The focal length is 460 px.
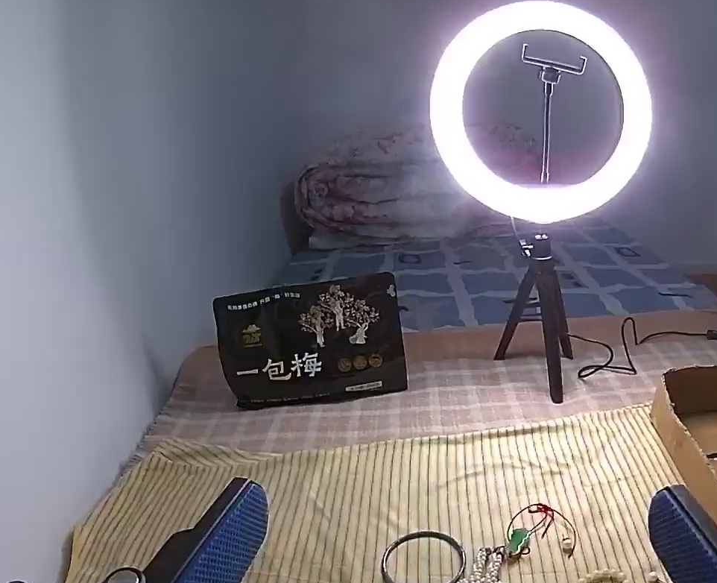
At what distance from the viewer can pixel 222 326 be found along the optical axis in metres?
0.570

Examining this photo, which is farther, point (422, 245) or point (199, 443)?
point (422, 245)

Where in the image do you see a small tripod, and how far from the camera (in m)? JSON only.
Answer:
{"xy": [545, 279], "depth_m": 0.521}

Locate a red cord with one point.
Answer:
[518, 540]

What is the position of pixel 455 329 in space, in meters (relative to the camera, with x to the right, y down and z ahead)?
(0.156, 0.060, 0.725)

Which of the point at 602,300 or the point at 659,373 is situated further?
the point at 602,300

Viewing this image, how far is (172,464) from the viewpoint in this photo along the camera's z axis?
1.580 feet

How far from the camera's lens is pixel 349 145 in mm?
1252

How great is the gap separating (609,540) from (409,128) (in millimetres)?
1168

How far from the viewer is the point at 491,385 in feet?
1.844

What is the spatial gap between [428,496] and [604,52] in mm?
510

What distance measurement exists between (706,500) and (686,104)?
1840 millimetres

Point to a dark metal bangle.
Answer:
[419,563]

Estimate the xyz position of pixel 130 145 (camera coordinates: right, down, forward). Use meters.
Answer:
(-0.334, -0.215, 0.579)

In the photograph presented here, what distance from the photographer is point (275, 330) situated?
0.571 metres

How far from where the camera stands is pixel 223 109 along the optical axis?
2.984 feet

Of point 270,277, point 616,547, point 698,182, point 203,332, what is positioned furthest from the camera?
point 698,182

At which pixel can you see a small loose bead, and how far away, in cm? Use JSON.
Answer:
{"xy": [655, 579], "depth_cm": 25.0}

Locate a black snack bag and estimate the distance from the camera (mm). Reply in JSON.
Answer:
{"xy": [312, 341], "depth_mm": 572}

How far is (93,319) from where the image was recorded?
0.496 m

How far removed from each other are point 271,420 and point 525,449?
309 millimetres

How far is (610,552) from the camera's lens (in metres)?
0.290
